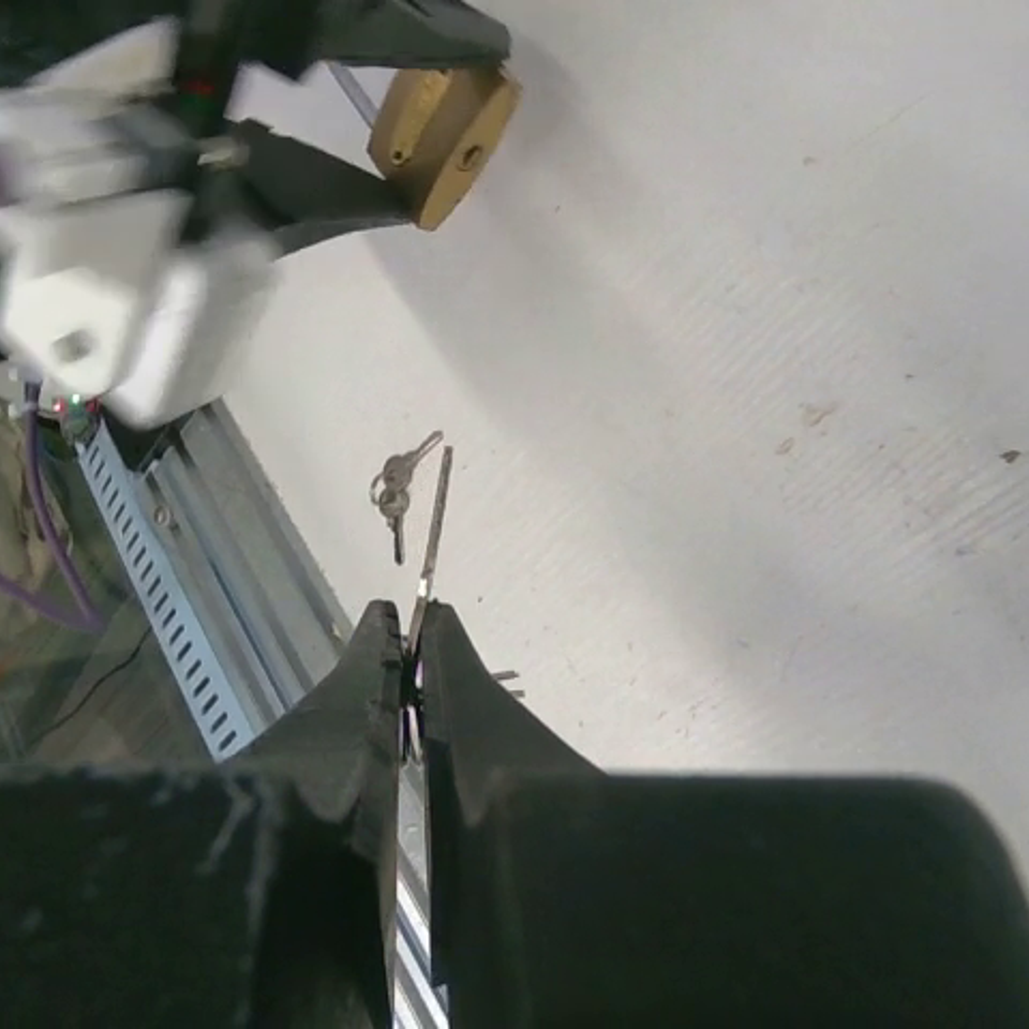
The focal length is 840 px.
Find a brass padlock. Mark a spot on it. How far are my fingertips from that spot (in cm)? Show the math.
Where the fingertips would meet: at (415, 619), depth ≈ 14.9 cm
Brass padlock: at (442, 118), depth ≈ 27.2 cm
Forward = object depth − fingertip depth = 27.2 − 14.9 = 12.3 cm
Right of the fingertips ≈ 0.8 cm
Down from the fingertips ≈ -14.9 cm
Total distance = √(forward² + right² + down²) = √(12.3² + 0.8² + (-14.9)²) = 19.3 cm
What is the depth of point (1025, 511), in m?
0.230
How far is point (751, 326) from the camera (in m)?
0.275
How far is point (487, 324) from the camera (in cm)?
33.7
